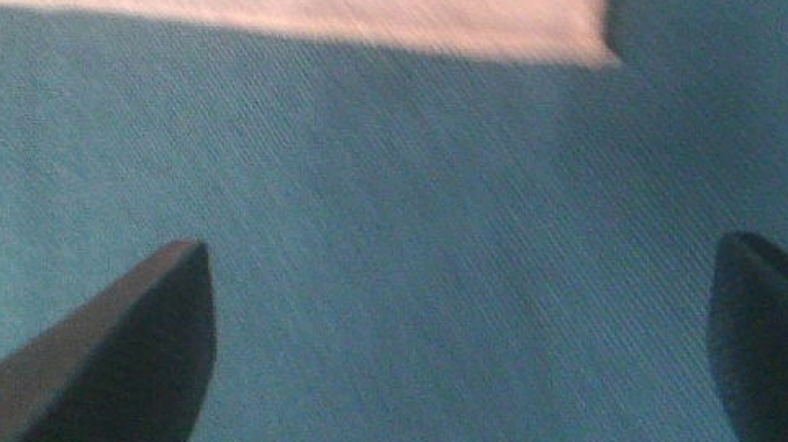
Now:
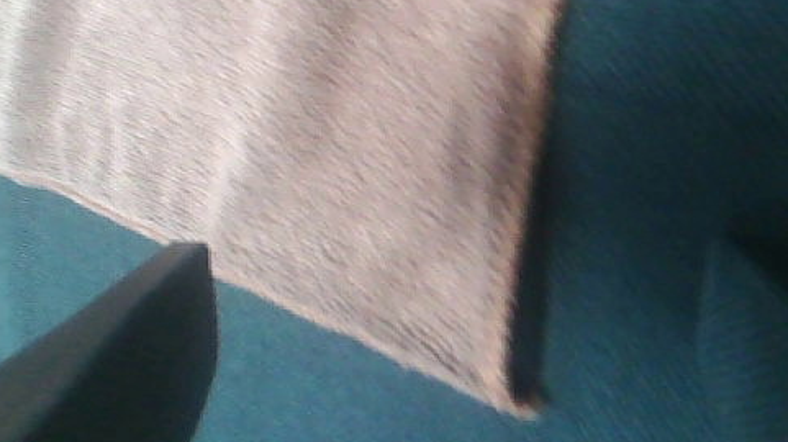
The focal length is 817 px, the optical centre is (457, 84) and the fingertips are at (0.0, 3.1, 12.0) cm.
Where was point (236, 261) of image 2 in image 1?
[333, 7]
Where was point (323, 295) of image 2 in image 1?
[426, 11]
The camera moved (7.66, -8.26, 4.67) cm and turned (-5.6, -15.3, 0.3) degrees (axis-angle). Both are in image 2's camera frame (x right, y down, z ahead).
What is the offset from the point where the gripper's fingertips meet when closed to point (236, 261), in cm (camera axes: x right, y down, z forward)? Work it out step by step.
Same point in image 1: (333, 7)
Lens distortion: small
With the camera's turn undone = (333, 7) rotated by (5.6, 15.3, -0.3) degrees = (552, -74)
Shift in y = -74 − 261 = -335 px
Pixels from centre = -74 − 84 = -158 px
Depth = (focal length × move down − pixels from centre × move ahead) / shift = (817 × (-8.26) − (-158) × 4.67) / (-335) = (-6748.42 − (-737.86)) / (-335) = -6010.56 / (-335) = 17.9 cm
Right of the camera = (x − centre x) × depth / focal length = (236 − 457) × 17.9 / 817 = -4.8 cm
Down from the camera = (y − centre y) × depth / focal length = (261 − 84) × 17.9 / 817 = 3.9 cm
From the fingertips = (right, down, depth) − fingertips = (-4.8, 3.9, 17.9) − (0.0, 3.1, 12.0) = (-4.8, 0.8, 5.9) cm
Between the fingers? no
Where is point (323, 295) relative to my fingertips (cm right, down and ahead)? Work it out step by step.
Same point in image 1: (426, 11)
Lens distortion: small
With the camera's turn undone = (426, 11) rotated by (5.6, 15.3, -0.3) degrees = (648, -74)
Shift in y = -74 − 295 = -369 px
Pixels from centre = -74 − 84 = -158 px
Depth = (focal length × move down − pixels from centre × move ahead) / shift = (817 × (-8.26) − (-158) × 4.67) / (-369) = (-6748.42 − (-737.86)) / (-369) = -6010.56 / (-369) = 16.3 cm
Right of the camera = (x − centre x) × depth / focal length = (323 − 457) × 16.3 / 817 = -2.7 cm
Down from the camera = (y − centre y) × depth / focal length = (295 − 84) × 16.3 / 817 = 4.2 cm
From the fingertips = (right, down, depth) − fingertips = (-2.7, 4.2, 16.3) − (0.0, 3.1, 12.0) = (-2.7, 1.1, 4.3) cm
Between the fingers? no
